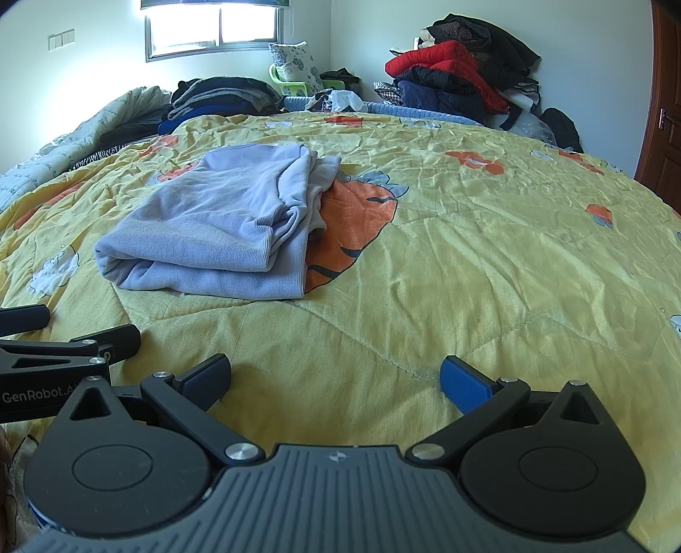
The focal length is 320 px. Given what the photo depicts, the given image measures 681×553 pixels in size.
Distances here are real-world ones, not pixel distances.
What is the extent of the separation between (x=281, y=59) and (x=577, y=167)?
197.9 cm

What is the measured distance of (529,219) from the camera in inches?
10.76

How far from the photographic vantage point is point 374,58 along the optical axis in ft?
6.896

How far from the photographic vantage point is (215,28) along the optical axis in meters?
1.540

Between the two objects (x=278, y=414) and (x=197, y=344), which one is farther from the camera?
(x=197, y=344)

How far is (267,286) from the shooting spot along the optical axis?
17.9 centimetres

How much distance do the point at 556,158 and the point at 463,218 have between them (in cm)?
51.6

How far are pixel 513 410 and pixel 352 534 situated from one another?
5.7 cm

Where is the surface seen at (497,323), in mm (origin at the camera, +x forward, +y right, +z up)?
(166, 92, -21)

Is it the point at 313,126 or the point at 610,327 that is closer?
the point at 610,327

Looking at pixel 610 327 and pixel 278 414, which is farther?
pixel 610 327

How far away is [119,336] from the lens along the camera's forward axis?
0.130 m

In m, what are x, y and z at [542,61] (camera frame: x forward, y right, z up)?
(1.329, 1.314, 1.447)

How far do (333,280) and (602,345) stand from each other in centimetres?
18.2

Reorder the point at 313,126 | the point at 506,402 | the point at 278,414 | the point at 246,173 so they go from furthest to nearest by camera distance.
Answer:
the point at 313,126, the point at 246,173, the point at 278,414, the point at 506,402

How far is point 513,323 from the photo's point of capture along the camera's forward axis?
6.50 inches

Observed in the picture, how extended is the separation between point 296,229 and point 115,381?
0.140m

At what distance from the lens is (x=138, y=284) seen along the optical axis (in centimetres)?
18.0

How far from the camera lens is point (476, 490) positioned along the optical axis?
0.044 metres

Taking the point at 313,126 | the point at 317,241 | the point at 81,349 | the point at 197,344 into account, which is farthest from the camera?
the point at 313,126

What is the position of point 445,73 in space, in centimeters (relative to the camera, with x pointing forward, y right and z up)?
(122.5, 52.2, 103.1)

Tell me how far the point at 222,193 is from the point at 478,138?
56.0 centimetres

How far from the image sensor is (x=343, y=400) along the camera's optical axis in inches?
5.28
